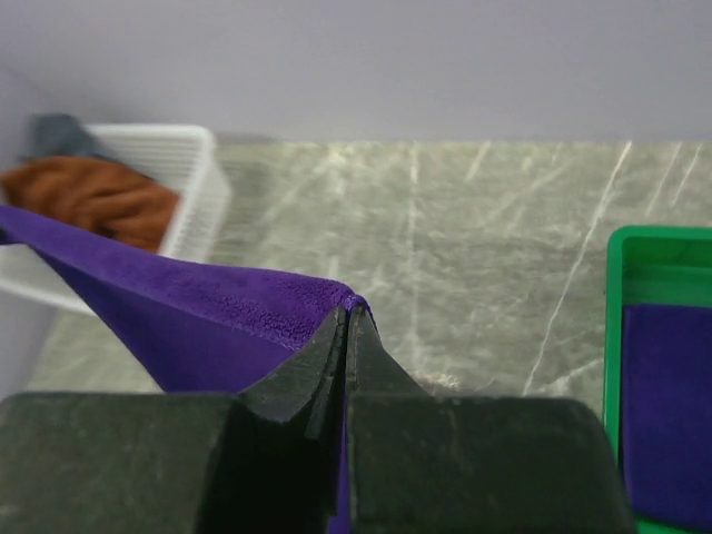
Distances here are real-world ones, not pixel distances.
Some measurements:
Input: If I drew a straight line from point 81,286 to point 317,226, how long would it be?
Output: About 0.36 m apart.
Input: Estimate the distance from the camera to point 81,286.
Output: Depth: 0.24 m.
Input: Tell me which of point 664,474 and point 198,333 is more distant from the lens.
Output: Point 664,474 is further away.
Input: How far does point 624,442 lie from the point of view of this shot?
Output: I'd say 0.34 m.
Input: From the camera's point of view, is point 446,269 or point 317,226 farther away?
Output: I'd go with point 317,226.
